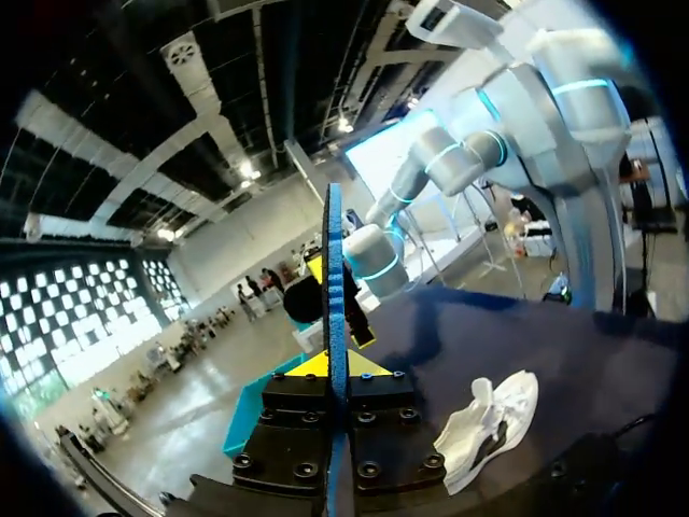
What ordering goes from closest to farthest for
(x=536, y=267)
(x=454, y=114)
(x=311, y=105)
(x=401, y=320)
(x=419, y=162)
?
(x=419, y=162) < (x=454, y=114) < (x=401, y=320) < (x=536, y=267) < (x=311, y=105)

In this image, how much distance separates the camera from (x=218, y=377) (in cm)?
392.9

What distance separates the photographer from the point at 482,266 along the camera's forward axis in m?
2.306

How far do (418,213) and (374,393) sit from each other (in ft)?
13.797

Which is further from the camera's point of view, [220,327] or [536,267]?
[220,327]

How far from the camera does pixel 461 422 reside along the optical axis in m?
0.261

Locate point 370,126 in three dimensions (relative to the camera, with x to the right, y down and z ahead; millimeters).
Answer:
(869, -4188, 6012)

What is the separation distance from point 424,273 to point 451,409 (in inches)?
105.48

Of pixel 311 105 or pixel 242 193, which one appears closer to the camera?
pixel 311 105

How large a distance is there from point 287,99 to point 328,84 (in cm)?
107.8

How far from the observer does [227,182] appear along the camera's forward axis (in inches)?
227.86

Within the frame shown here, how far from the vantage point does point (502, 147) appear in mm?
486

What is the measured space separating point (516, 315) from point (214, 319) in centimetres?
787.5

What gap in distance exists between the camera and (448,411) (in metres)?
0.376

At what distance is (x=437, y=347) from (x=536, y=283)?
1.586m

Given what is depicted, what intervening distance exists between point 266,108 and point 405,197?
494.3 centimetres

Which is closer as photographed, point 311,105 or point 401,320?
point 401,320

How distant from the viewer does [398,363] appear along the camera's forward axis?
2.127 ft

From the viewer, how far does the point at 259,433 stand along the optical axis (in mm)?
57

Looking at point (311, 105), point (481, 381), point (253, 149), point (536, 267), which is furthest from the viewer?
point (253, 149)

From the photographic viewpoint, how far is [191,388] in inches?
156.23

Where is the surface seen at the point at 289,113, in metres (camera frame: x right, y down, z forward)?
(-1.218, -3.433, 4.286)

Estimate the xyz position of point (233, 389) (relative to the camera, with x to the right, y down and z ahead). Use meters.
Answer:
(-1.870, 2.146, 3.146)
